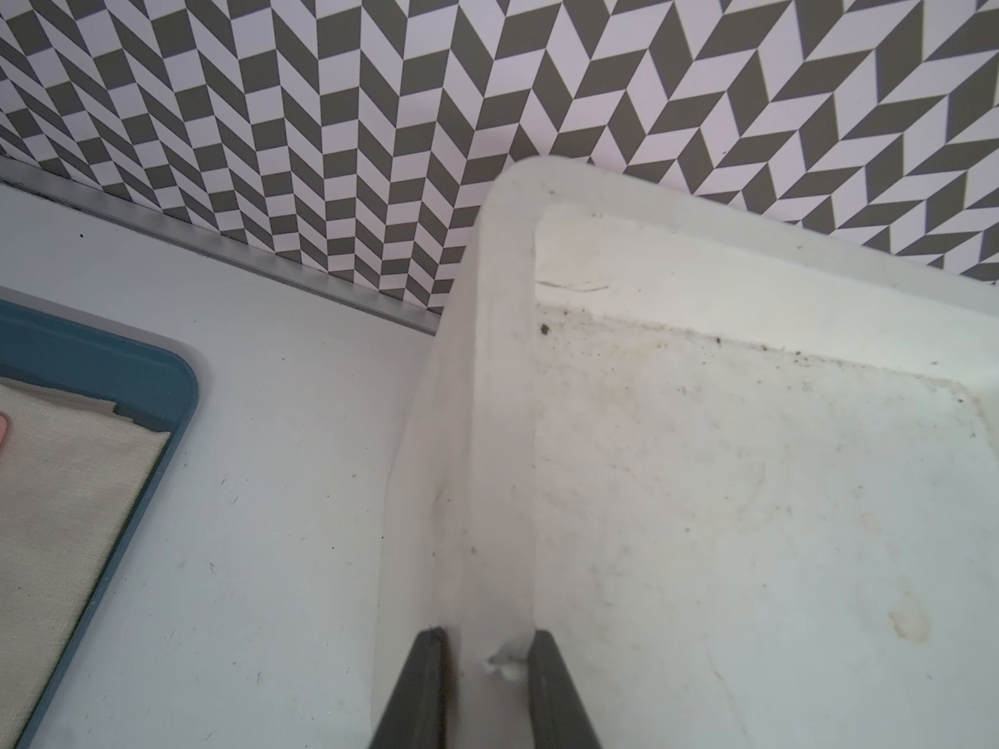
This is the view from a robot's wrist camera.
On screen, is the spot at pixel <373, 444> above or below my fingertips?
above
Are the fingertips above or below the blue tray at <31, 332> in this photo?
below
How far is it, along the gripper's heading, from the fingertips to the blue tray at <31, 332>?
233mm
